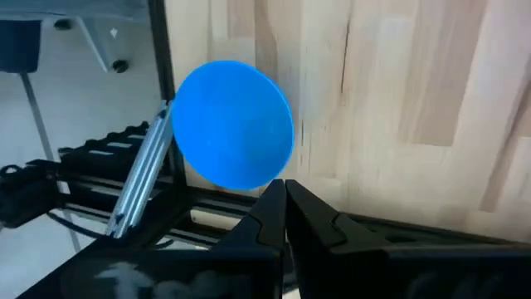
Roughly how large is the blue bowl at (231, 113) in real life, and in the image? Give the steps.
True size ≈ 12.1 cm
Opposite edges: (186, 78), (280, 172)
Size in the image = √((280 - 186)² + (172 - 78)²) = 133 px
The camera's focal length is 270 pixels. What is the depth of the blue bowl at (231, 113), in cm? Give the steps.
Depth = focal length × true size / size in the image = 270 × 12.1 / 133 = 24.6 cm
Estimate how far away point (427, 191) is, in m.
0.246
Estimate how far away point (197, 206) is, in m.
0.327
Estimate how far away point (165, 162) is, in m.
0.327
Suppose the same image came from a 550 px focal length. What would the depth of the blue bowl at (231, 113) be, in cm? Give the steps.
Depth = focal length × true size / size in the image = 550 × 12.1 / 133 = 50.0 cm
